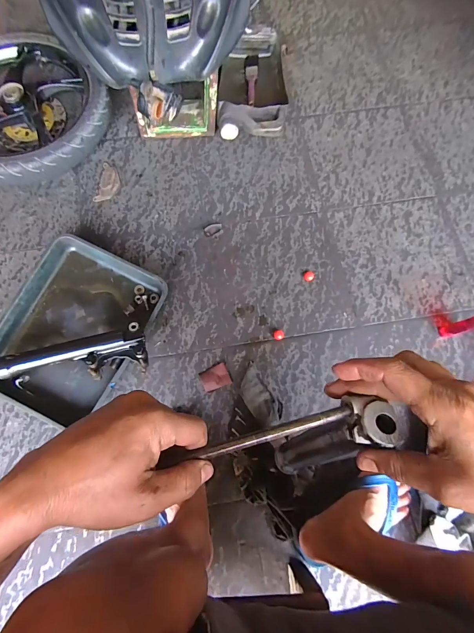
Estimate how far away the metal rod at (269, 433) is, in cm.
25.1
